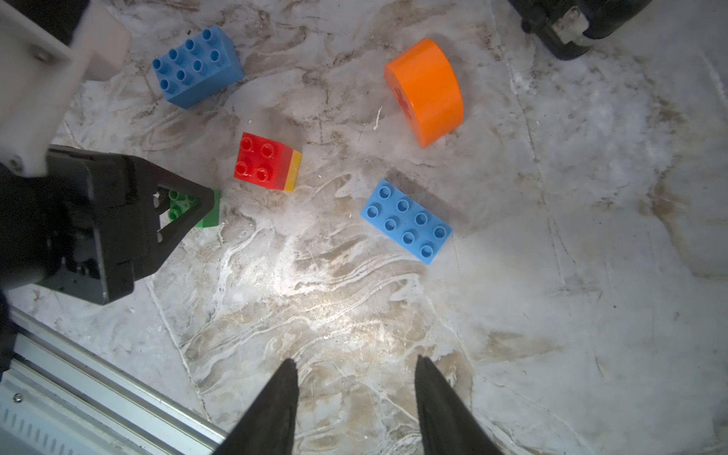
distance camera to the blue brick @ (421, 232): 19.1 cm
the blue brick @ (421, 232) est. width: 3.2 cm
